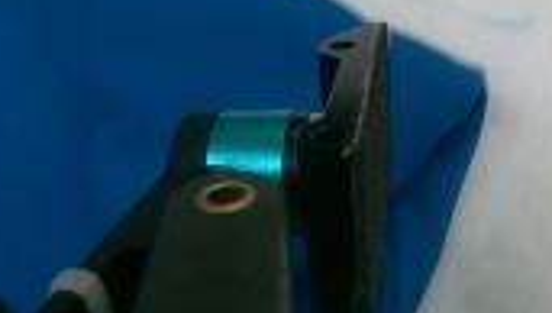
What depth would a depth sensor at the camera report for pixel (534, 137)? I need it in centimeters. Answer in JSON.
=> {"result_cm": 15.2}
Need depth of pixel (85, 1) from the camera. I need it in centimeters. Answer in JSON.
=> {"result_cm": 19.3}
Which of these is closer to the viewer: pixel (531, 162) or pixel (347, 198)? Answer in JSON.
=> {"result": "pixel (347, 198)"}
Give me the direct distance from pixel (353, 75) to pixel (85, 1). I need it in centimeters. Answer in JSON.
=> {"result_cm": 12.2}
